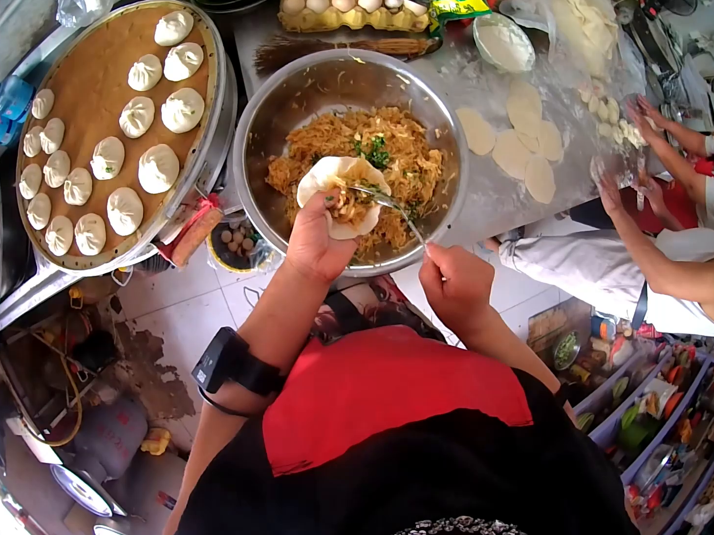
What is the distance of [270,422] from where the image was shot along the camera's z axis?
0.197 metres

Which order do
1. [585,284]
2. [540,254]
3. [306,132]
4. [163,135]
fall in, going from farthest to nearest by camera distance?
[540,254] → [585,284] → [306,132] → [163,135]

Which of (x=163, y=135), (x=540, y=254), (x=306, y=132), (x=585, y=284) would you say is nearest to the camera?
(x=163, y=135)

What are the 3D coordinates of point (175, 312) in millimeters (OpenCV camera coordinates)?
(-922, 230, 1315)

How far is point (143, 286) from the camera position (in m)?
1.217

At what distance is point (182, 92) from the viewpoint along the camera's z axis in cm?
32.4

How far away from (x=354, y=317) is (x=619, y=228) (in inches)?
28.87

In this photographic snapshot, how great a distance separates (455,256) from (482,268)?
0.043 meters

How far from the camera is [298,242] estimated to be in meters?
0.319

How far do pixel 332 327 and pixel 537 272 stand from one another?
914mm

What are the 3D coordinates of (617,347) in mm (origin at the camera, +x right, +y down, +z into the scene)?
(2145, 678, 1716)

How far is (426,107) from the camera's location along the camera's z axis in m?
0.455

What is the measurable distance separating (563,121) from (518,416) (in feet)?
2.702

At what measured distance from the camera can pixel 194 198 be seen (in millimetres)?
433

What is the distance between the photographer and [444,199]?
0.475 meters

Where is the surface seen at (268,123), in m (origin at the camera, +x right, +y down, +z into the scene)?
(-0.141, -0.227, 0.422)

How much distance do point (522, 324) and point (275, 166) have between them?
1786mm

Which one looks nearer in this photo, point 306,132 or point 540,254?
point 306,132

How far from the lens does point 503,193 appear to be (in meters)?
0.583

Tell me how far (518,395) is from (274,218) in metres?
0.412

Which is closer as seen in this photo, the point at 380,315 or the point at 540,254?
the point at 380,315

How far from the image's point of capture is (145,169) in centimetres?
32.9

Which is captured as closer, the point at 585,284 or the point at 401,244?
the point at 401,244
